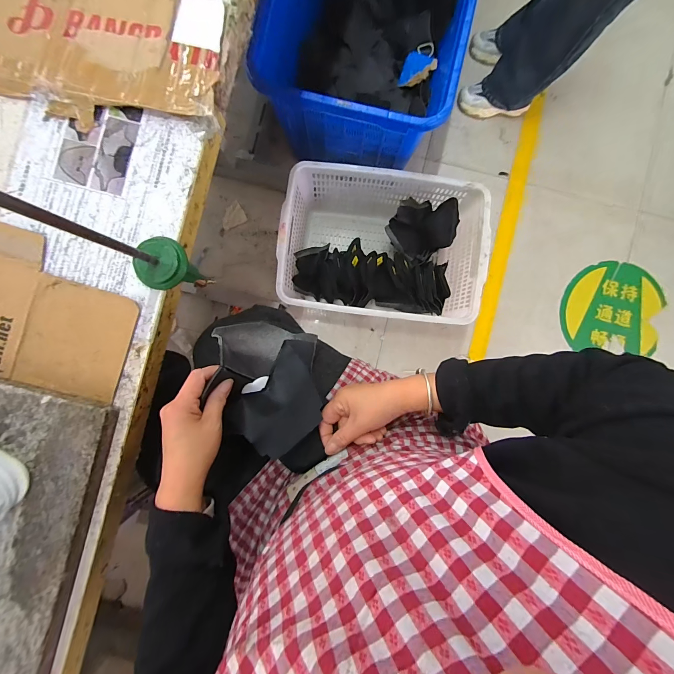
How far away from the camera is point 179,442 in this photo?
0.333 m

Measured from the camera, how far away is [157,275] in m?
0.370

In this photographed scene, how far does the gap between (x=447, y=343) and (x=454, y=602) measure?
3.352 feet

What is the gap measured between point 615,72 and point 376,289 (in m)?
1.194

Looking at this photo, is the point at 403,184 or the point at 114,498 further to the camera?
the point at 403,184

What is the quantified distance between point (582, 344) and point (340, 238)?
0.946 m

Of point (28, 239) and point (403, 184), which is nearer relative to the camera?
point (28, 239)

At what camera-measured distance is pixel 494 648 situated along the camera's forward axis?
15.1cm

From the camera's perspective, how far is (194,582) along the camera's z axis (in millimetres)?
309

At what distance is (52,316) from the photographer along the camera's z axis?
1.256ft

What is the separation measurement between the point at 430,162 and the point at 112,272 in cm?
112.6

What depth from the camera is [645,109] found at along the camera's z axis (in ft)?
3.765

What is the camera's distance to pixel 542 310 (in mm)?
1144

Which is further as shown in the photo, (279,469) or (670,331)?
(670,331)

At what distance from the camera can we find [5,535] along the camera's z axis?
13.85 inches

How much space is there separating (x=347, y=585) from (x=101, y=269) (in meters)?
0.423

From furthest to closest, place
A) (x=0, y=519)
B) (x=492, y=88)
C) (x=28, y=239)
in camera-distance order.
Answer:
(x=492, y=88) > (x=28, y=239) > (x=0, y=519)

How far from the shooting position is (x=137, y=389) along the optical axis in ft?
1.256

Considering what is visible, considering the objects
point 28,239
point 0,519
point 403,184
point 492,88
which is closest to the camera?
point 0,519

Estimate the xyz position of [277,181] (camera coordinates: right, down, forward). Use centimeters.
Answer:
(-23.0, -60.7, 122.6)

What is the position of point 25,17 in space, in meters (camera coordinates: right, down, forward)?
(-0.380, -0.391, 0.384)

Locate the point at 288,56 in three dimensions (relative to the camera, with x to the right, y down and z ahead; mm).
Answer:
(-142, -818, 918)

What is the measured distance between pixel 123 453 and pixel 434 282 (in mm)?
871
